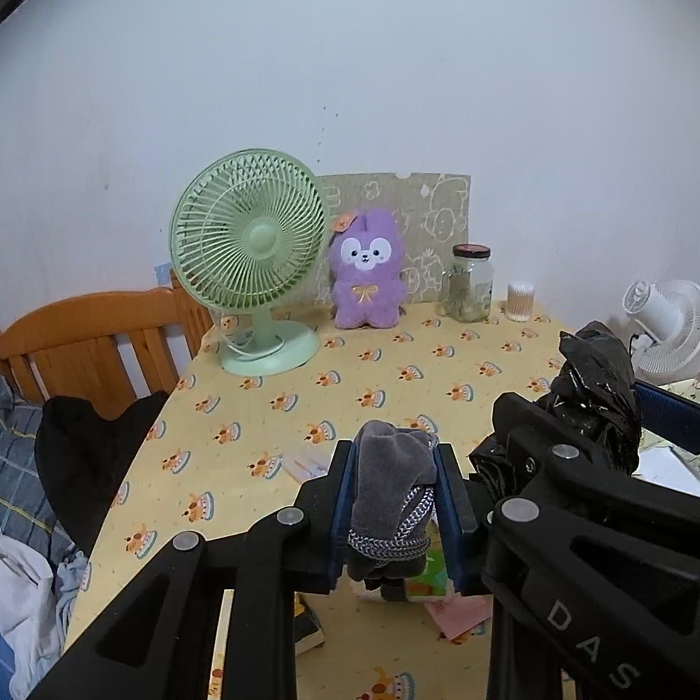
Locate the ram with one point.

This photo doesn't show any ram.

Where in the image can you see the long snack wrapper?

No long snack wrapper in view, so I can't say.

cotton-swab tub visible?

Yes.

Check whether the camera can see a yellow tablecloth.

Yes.

